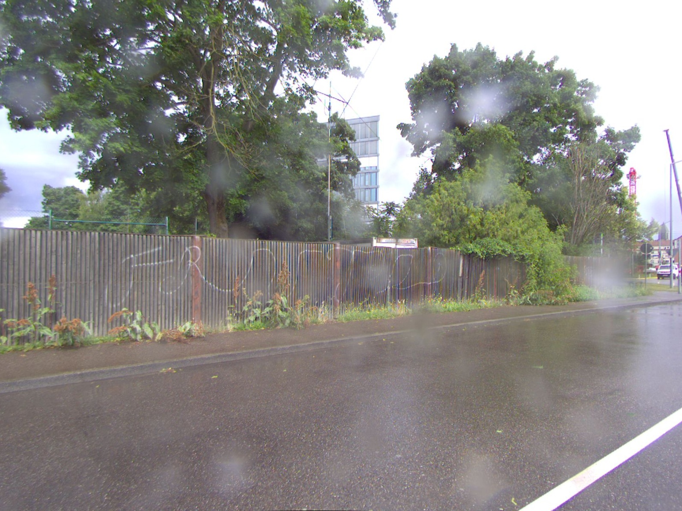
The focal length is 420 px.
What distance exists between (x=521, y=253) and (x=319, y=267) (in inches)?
414

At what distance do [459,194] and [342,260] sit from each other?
10.3 metres

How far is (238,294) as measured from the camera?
985cm

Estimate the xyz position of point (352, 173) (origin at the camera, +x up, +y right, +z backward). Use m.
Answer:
(6.15, 0.86, -32.73)

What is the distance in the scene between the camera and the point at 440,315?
11.8 meters

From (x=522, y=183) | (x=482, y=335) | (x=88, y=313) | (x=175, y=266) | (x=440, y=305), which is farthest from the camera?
(x=522, y=183)

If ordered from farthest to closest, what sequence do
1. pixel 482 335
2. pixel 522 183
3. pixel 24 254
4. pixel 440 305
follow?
pixel 522 183, pixel 482 335, pixel 440 305, pixel 24 254

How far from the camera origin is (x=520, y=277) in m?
18.2

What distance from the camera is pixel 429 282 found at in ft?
47.4

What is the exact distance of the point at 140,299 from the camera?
8.45 meters

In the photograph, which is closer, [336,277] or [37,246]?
[37,246]

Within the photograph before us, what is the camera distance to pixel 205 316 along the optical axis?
9.34 m

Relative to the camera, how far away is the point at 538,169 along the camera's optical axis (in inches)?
933

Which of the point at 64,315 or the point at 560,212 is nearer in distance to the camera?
the point at 64,315

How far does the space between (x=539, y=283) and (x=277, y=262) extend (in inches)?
485

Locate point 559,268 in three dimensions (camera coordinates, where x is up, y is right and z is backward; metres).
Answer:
(-0.51, 9.18, -18.26)

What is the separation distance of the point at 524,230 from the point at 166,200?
17206 mm

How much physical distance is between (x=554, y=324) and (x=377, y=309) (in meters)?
9.24

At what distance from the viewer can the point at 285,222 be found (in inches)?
1202

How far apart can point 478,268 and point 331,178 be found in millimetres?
16709

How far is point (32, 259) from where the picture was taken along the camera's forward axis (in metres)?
7.31

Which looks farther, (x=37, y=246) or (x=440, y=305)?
(x=440, y=305)

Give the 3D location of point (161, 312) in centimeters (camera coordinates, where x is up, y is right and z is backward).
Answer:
(-116, -382, -873)
